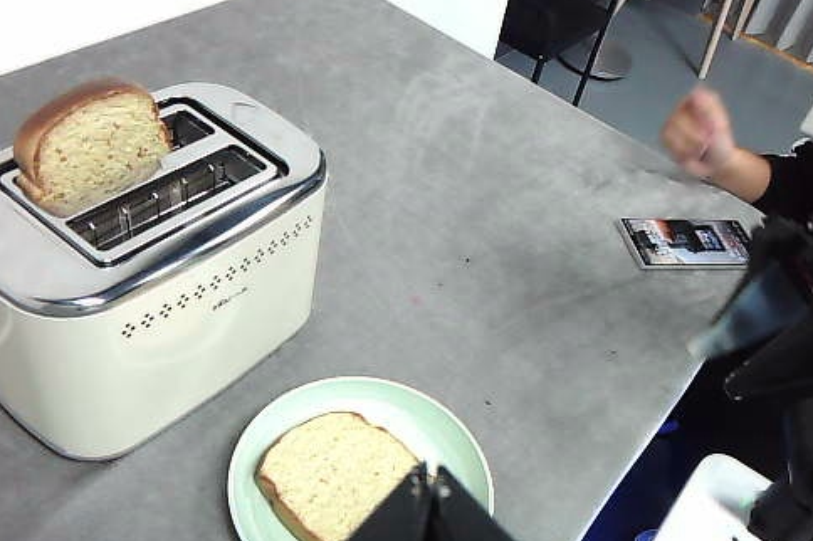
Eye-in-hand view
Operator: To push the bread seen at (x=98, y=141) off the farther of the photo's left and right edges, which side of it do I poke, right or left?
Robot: Left.
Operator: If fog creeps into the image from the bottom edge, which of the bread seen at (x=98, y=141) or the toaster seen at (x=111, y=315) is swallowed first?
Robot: The toaster.
